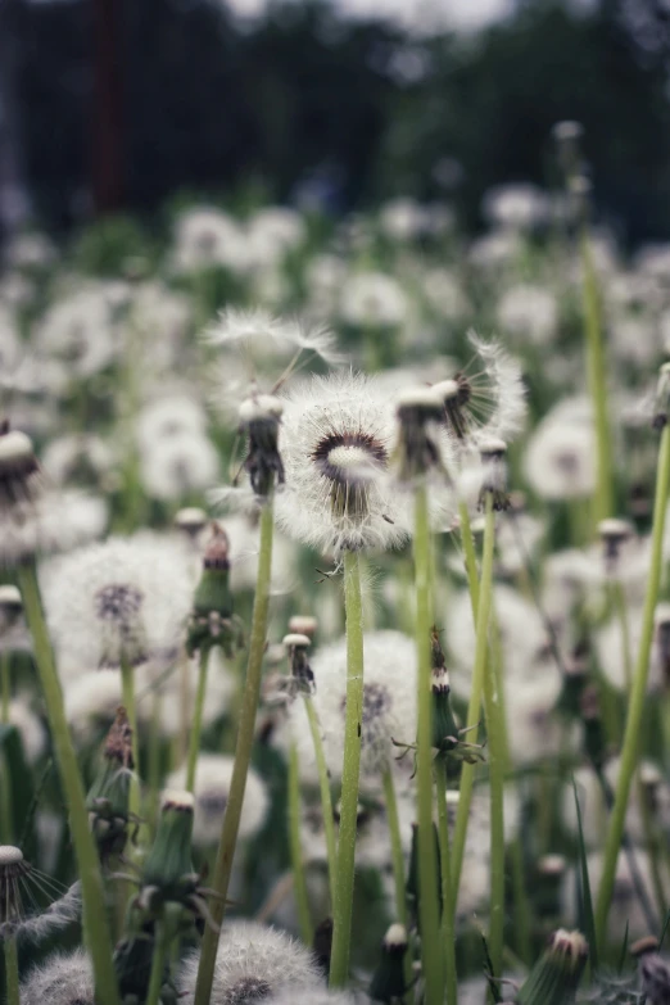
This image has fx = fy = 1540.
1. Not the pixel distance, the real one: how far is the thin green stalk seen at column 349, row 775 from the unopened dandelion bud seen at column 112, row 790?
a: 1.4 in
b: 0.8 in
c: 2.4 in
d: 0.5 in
c
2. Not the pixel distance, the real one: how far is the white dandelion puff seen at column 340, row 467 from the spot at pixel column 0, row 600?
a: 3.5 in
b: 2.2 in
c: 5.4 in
c
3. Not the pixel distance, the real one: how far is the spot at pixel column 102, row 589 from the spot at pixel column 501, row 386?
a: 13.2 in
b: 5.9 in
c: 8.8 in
b
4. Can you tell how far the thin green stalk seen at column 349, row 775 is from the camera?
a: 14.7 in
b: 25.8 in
a
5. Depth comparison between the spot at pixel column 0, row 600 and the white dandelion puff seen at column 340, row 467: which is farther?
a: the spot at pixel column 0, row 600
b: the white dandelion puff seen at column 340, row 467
a
